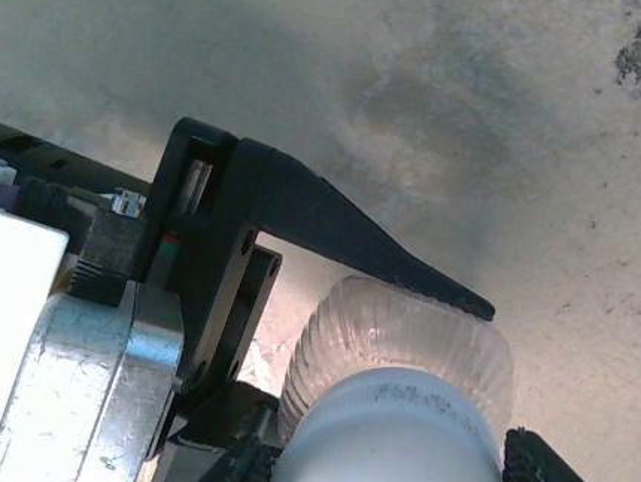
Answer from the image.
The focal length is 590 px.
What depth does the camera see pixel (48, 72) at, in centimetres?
From the lens, pixel (48, 72) is about 32.5 centimetres away.
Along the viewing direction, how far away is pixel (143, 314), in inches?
The range from the camera to pixel (143, 314) is 4.2 inches.
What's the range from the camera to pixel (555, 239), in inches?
The distance between the lens and pixel (555, 239) is 10.9 inches.
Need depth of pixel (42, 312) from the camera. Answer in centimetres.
The camera is separated from pixel (42, 312) by 10.2 centimetres.
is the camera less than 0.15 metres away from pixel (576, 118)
No
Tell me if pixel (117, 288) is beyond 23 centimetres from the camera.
No
